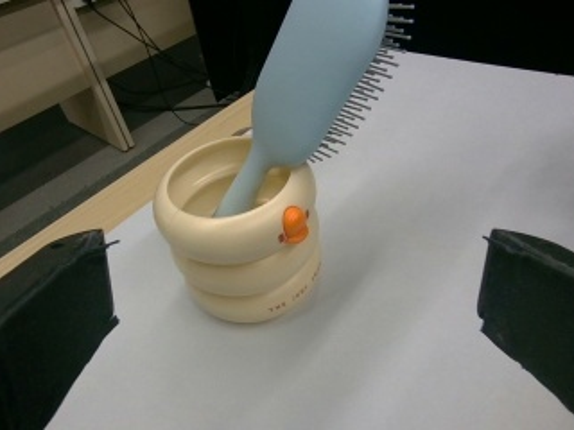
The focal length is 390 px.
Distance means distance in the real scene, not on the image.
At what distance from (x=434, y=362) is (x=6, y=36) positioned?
1643 mm

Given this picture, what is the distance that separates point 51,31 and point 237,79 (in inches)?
28.47

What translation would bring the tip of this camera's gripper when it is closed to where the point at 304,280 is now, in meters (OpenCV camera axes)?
(0.008, 0.037, 0.151)

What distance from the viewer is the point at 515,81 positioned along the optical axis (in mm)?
476

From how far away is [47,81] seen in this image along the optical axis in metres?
1.446

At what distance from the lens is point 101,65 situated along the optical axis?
1546mm

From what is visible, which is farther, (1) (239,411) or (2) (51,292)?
(1) (239,411)

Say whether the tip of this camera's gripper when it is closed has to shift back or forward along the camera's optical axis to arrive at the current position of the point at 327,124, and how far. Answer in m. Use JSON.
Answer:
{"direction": "forward", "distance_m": 0.092}

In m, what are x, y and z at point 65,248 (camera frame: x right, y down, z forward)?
(-0.046, 0.007, 0.077)

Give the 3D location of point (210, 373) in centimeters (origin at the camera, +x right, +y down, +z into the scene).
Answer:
(-5.0, 10.5, 25.3)

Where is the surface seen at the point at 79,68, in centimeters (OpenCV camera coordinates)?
(-84.1, -59.3, 152.4)

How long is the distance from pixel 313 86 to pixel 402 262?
166mm

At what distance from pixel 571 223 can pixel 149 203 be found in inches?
14.58

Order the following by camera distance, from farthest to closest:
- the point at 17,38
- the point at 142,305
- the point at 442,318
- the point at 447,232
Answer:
the point at 17,38 > the point at 447,232 > the point at 142,305 > the point at 442,318

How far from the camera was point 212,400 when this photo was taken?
240 millimetres

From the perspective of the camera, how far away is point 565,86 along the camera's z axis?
0.456 metres

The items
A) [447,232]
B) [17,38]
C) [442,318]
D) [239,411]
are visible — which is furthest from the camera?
[17,38]

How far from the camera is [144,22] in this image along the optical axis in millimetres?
1612

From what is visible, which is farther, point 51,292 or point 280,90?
point 280,90

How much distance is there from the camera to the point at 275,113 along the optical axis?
0.725 ft

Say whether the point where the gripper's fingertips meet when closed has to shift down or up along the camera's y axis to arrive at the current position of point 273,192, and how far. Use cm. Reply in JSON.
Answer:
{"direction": "up", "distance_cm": 2.3}

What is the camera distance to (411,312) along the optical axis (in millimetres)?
273

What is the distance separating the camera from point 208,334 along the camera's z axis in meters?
0.275

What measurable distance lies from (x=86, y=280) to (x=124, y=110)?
2.231 m

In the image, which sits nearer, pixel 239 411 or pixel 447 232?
pixel 239 411

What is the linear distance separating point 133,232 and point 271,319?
0.168 m

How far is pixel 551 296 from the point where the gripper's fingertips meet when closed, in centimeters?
6.1
